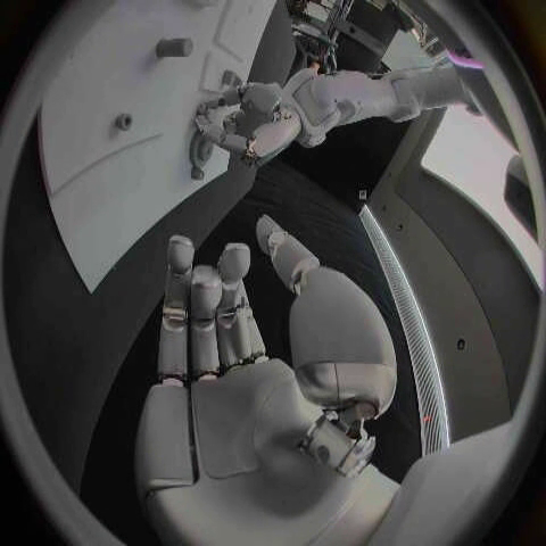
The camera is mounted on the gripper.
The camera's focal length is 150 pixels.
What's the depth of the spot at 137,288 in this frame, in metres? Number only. 0.21
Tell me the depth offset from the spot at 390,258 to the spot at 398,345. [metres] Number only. -0.68
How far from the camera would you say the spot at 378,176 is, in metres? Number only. 2.33
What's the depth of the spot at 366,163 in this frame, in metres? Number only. 2.24
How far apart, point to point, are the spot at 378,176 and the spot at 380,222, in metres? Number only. 0.88
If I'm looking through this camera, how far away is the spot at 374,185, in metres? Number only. 2.45
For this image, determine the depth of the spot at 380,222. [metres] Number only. 2.12
